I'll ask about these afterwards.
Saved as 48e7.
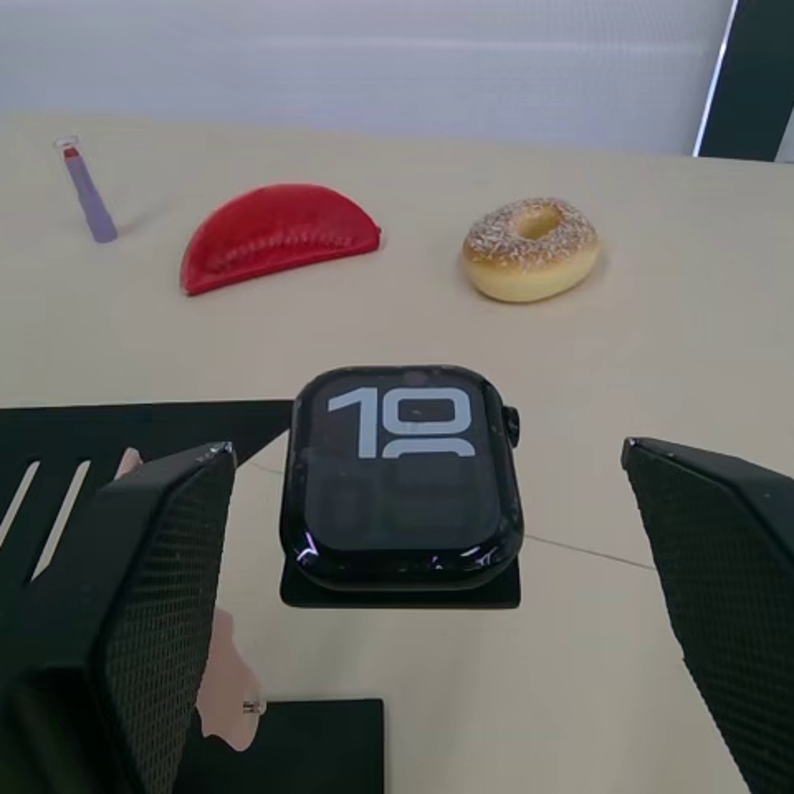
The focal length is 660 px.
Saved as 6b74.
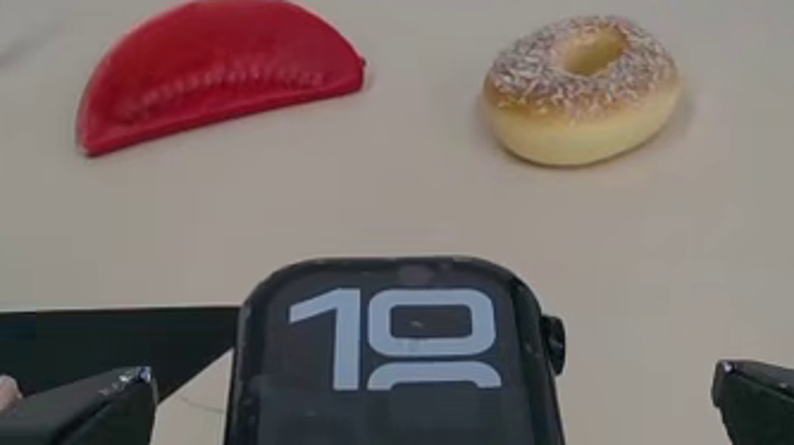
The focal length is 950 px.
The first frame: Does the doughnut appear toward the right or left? right
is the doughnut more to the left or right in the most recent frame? right
